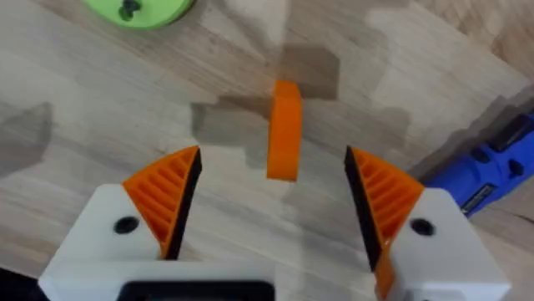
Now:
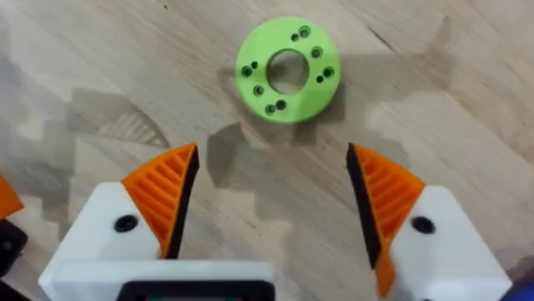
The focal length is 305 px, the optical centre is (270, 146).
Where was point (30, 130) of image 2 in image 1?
out of view
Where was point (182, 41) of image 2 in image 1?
out of view
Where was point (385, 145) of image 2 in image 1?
[280, 34]
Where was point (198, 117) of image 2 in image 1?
[56, 41]
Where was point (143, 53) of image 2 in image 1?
out of view
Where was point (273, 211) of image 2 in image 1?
[178, 134]
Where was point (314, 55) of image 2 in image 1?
out of view
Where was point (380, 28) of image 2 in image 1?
out of view
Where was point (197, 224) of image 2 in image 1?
[105, 161]
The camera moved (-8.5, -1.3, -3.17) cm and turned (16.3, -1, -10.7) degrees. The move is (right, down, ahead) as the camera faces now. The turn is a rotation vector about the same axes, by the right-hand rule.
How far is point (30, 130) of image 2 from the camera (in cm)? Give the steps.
Same point in image 1: out of view, so can't triangulate
Depth: about 30.9 cm
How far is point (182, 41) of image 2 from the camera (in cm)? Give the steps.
Same point in image 1: out of view, so can't triangulate
Depth: about 28.2 cm
